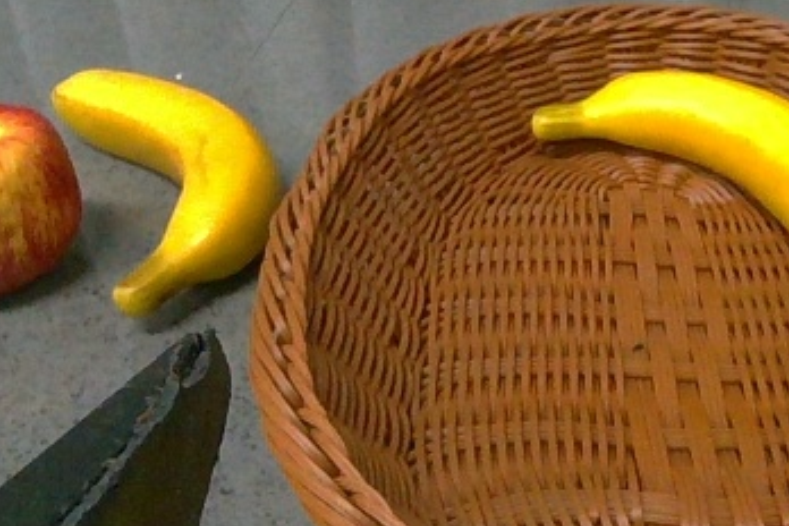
Input: To center the gripper on the banana seen at (164,125), go left or right? Use a full sentence.
Output: Compared with the jaws, the banana seen at (164,125) is off to the left.
Input: From the tips of the fingers, how far forward along the approach axis is the banana seen at (164,125)? Use a full sentence.
Output: The approach-axis offset between the TCP and the banana seen at (164,125) is 27.2 cm.
